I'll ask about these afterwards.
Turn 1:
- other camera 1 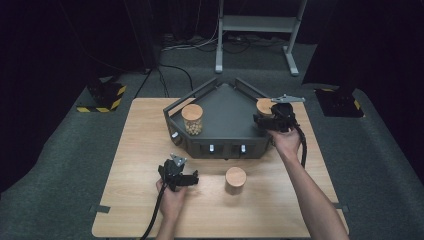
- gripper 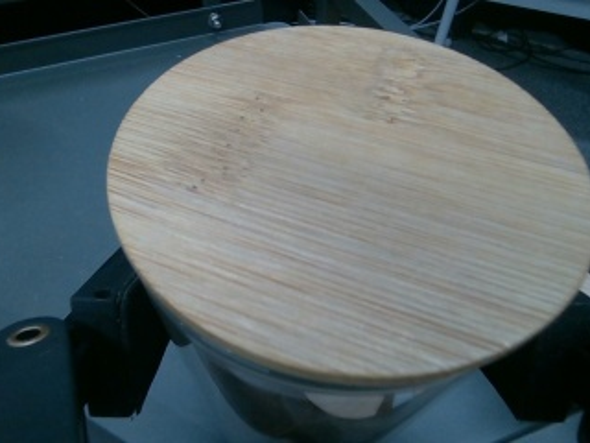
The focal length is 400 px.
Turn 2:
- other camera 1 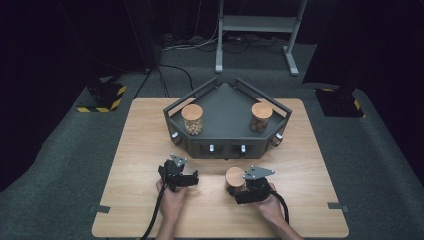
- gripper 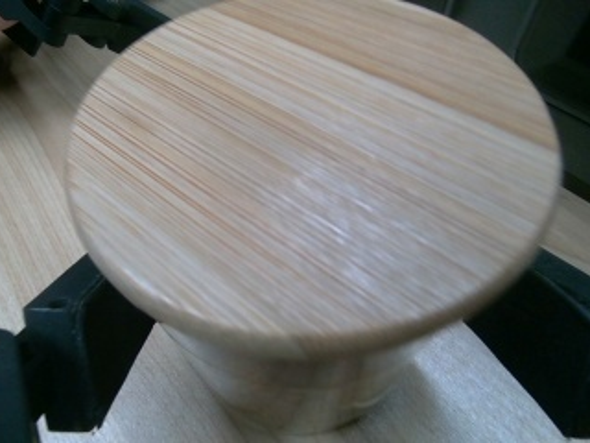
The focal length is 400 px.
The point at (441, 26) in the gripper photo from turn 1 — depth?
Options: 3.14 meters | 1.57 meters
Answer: 1.57 meters
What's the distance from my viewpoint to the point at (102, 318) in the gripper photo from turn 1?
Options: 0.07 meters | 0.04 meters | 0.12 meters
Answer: 0.07 meters
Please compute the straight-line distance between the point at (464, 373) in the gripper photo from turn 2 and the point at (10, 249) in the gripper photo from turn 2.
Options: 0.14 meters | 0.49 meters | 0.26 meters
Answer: 0.14 meters
